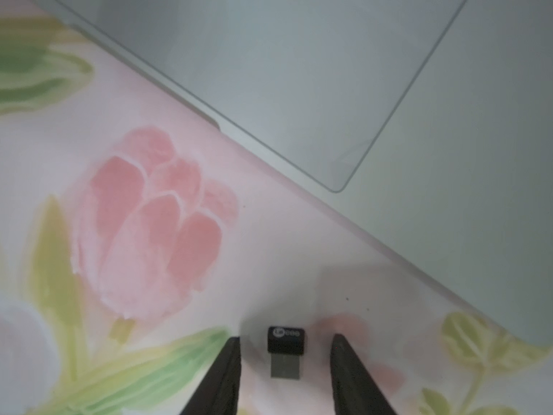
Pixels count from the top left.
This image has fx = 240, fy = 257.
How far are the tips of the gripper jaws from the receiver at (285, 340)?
4 mm

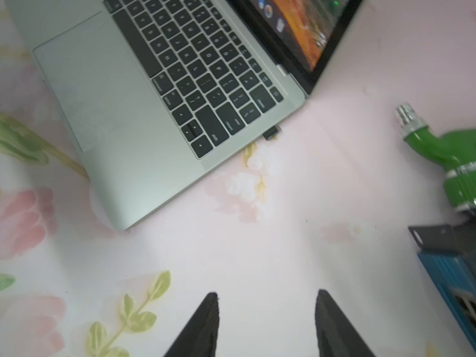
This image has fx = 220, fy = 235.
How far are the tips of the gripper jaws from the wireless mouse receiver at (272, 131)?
148 mm

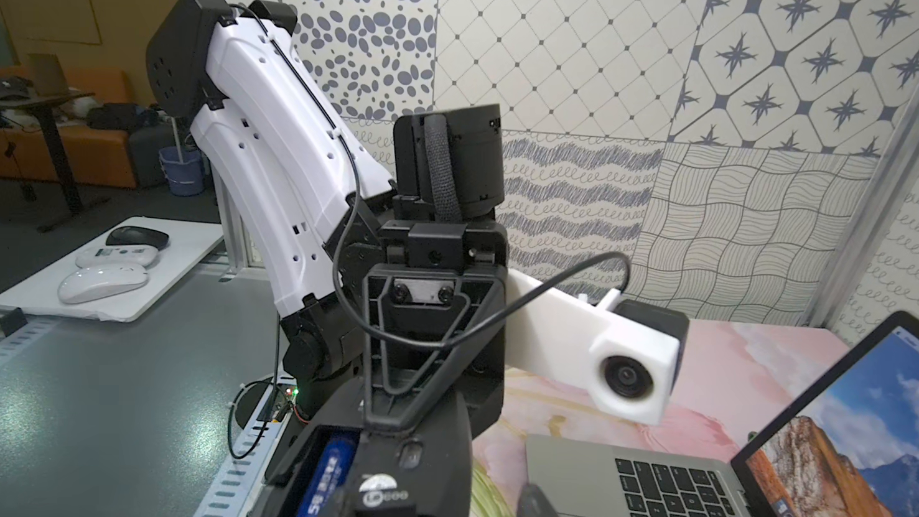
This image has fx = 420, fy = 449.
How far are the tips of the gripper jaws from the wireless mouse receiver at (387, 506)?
14 mm

